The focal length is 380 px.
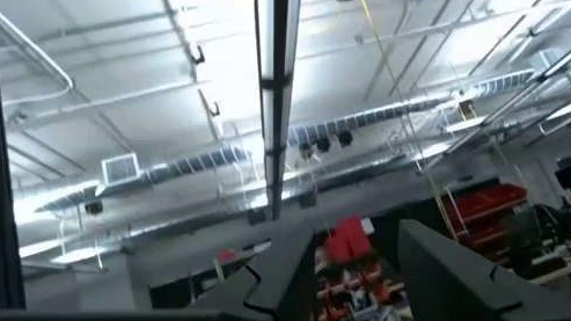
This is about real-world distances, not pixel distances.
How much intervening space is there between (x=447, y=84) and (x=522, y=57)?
1049 mm

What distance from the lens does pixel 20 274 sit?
0.602m

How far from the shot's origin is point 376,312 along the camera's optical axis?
2.072 meters

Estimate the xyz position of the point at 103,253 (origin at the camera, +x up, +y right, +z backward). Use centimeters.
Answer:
(-114.5, -222.3, -476.5)

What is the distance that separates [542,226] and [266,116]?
239.8 cm

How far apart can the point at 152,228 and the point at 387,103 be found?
318.8 cm

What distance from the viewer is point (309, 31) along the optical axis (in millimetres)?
2996

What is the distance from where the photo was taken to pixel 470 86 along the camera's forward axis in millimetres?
4320

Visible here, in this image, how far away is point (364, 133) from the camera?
463.9cm

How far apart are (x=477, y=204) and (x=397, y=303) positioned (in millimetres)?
2773

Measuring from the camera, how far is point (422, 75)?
4197mm

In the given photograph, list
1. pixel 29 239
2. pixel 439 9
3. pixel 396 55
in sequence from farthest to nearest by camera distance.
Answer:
pixel 29 239
pixel 396 55
pixel 439 9

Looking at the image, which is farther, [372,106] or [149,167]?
[372,106]

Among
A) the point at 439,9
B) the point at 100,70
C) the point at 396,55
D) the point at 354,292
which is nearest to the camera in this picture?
the point at 354,292

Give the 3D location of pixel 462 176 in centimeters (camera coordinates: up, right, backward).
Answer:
(-21.4, 235.1, -474.2)

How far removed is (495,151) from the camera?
484.5 centimetres

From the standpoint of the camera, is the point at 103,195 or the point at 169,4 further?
the point at 103,195

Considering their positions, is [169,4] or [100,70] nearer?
[169,4]

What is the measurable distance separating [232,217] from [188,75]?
2309mm

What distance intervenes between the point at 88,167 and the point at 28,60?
158.8 centimetres

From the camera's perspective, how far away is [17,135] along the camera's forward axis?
3220 mm

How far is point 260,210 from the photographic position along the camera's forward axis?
4.978 metres

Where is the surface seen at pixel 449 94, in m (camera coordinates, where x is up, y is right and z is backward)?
(0.790, 1.971, -4.317)
